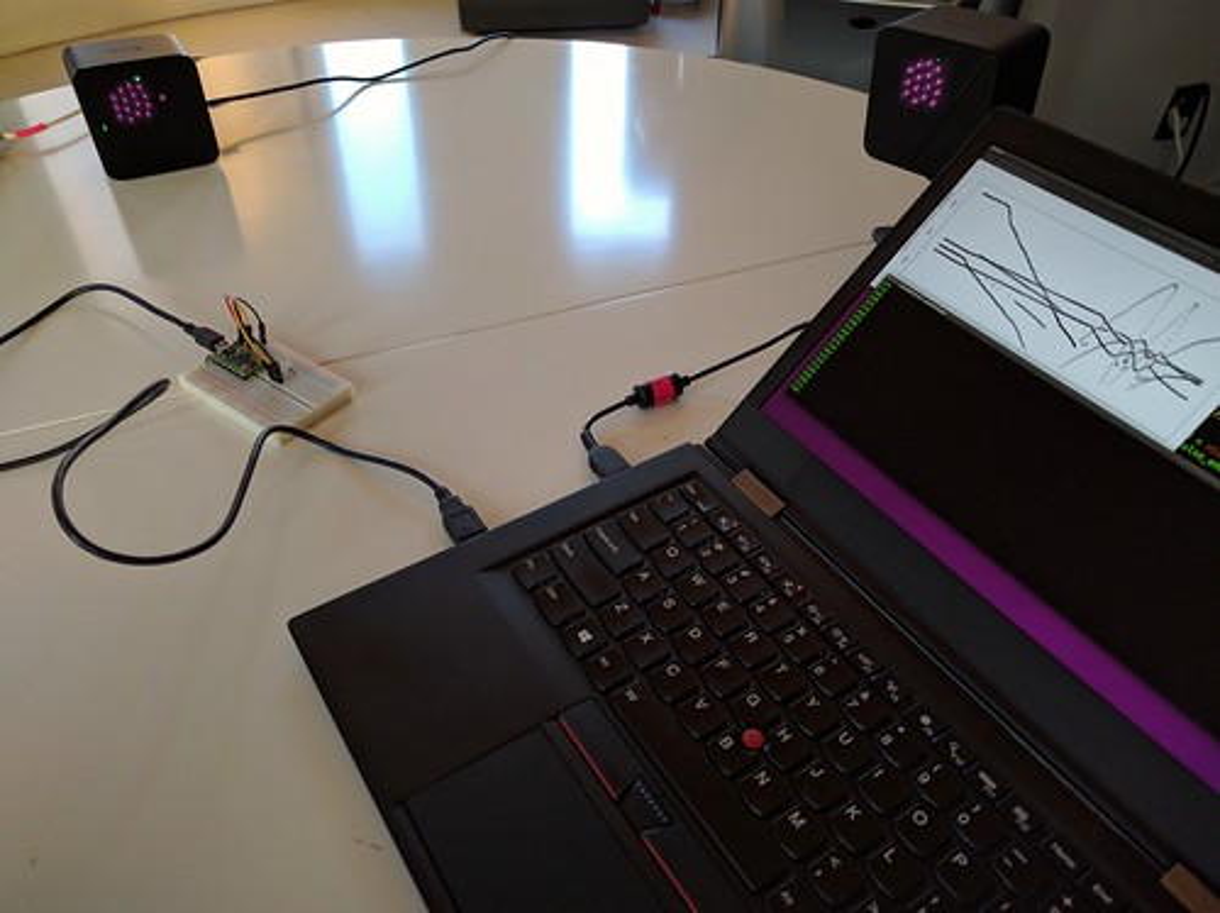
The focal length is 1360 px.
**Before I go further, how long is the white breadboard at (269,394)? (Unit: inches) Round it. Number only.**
3

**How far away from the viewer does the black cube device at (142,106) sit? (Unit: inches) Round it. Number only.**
33

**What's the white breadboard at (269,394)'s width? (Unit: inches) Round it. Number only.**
2

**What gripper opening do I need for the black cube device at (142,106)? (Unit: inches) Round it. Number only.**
3

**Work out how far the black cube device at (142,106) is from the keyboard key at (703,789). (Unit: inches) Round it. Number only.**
23

